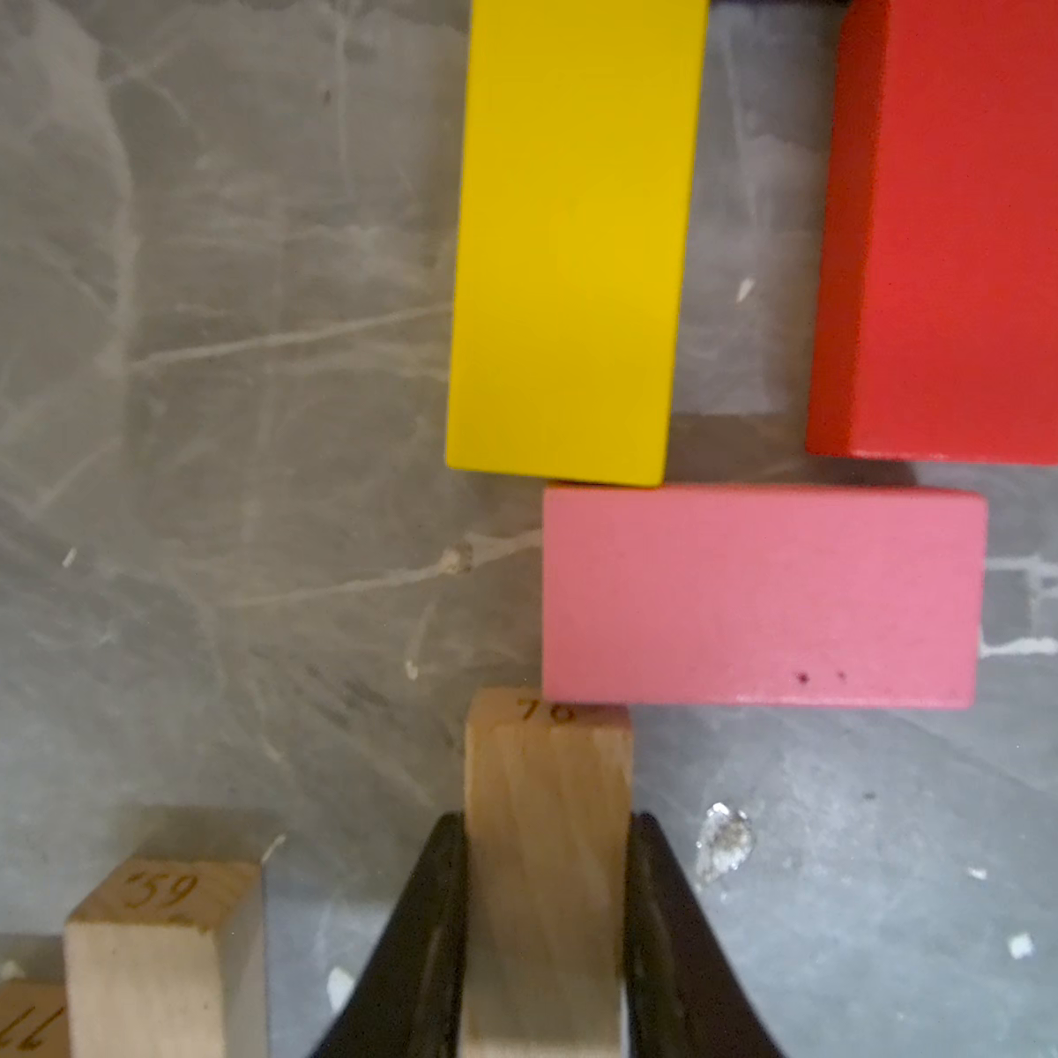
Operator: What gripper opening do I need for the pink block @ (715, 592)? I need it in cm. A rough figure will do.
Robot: 3 cm
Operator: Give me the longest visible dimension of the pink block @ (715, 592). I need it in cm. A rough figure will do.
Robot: 6 cm
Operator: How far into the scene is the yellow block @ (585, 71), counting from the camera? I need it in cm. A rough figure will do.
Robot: 8 cm
